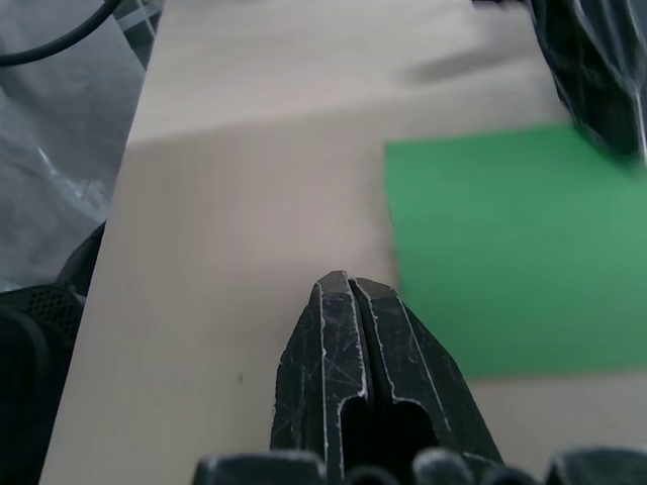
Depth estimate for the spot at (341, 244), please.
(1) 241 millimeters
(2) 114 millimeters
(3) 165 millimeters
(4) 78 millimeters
(2)
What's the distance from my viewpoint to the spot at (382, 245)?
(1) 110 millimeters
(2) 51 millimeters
(1)
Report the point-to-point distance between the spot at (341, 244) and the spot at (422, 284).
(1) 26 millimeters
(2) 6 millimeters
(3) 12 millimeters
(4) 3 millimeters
(1)
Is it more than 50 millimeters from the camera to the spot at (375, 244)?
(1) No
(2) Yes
(2)
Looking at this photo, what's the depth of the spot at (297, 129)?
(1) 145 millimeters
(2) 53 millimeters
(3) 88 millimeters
(1)
